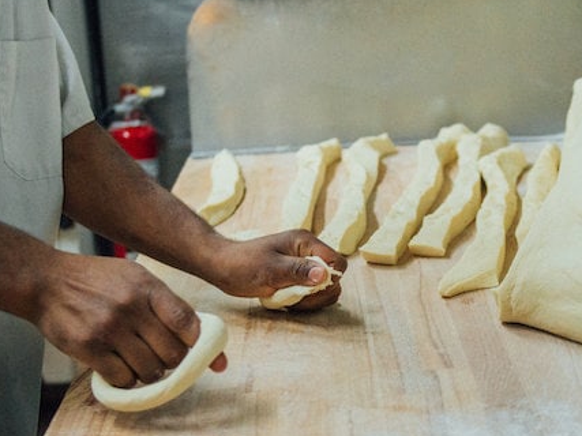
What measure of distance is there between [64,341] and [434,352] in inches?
16.9

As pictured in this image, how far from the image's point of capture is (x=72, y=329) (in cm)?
105

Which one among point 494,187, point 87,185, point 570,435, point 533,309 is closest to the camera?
point 570,435

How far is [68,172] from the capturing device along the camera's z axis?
151 centimetres

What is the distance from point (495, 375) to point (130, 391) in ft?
1.29

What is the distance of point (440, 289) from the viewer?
1436 millimetres

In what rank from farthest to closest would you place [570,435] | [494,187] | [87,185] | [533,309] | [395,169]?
[395,169], [494,187], [87,185], [533,309], [570,435]

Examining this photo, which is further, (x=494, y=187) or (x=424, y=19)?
(x=424, y=19)

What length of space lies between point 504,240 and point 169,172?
7.02 feet

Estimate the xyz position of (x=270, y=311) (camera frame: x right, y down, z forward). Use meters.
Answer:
(-0.03, 0.12, 1.40)

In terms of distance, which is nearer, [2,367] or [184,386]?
[184,386]

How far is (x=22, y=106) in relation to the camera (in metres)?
1.42

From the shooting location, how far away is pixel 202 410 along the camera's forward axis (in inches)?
42.9

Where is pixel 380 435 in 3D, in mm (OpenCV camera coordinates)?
(88, 212, 1011)

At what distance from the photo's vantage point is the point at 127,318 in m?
1.06

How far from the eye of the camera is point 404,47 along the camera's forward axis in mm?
2474

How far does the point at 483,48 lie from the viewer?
8.10 ft

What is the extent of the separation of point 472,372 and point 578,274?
0.19 meters

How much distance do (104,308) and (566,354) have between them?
1.73 ft

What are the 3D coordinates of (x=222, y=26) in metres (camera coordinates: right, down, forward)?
(-0.15, -0.44, 2.46)

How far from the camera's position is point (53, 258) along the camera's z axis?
1.08 meters

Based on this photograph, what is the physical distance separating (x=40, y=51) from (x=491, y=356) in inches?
28.5

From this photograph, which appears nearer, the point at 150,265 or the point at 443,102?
the point at 150,265
